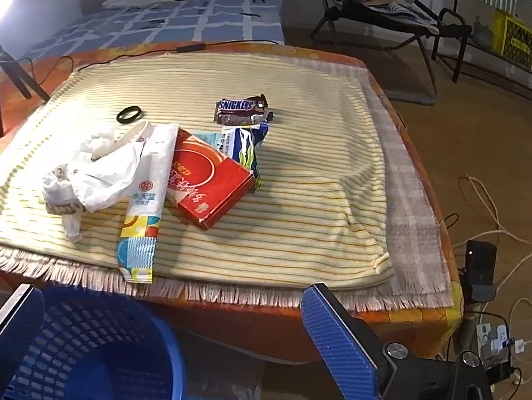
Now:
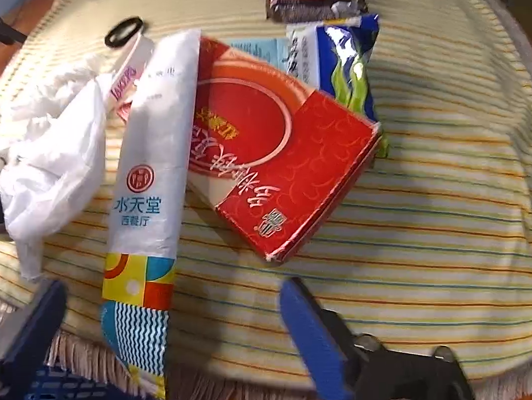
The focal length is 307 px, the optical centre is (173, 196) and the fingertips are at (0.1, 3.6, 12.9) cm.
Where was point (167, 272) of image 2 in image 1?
[156, 222]
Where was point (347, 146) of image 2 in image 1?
[237, 180]
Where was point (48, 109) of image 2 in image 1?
[85, 150]
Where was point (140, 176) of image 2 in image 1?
[146, 185]
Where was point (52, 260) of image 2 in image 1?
[83, 229]
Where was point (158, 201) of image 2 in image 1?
[154, 195]
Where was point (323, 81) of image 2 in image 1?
[234, 154]
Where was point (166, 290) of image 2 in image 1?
[155, 229]
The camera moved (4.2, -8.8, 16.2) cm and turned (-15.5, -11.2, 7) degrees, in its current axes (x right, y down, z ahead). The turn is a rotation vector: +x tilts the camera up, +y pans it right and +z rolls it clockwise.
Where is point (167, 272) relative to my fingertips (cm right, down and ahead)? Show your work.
Match in image 1: (156, 222)
Lens distortion: small
Corrected for the turn = (156, 222) rotated by (15.5, 11.2, -7) degrees = (215, 136)
Disparity in y = 136 - 272 = -136 px
Pixels from centre = 136 - 196 = -60 px
Depth = (focal length × move down - pixels from centre × move ahead) / disparity = (307 × (-8.8) - (-60) × 16.2) / (-136) = (-2701.6 - (-972)) / (-136) = -1729.6 / (-136) = 12.7 cm
Right of the camera = (x - centre x) × depth / focal length = (167 - 173) × 12.7 / 307 = -0.2 cm
Down from the camera = (y - centre y) × depth / focal length = (272 - 196) × 12.7 / 307 = 3.1 cm
Offset = (right, down, depth) - fingertips = (-0.2, 3.1, 12.7) - (0.1, 3.6, 12.9) = (-0.3, -0.5, -0.2) cm
Between the fingers? yes
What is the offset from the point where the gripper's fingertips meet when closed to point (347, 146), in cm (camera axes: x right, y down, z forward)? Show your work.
Match in image 1: (237, 180)
Lens distortion: too large to triangulate
Depth by eye ≈ 11.5 cm
Right of the camera ≈ 7.5 cm
Down from the camera ≈ -2.1 cm
Offset = (right, down, depth) - fingertips = (7.5, -2.1, 11.5) - (0.1, 3.6, 12.9) = (7.4, -5.7, -1.4) cm
Between the fingers? no
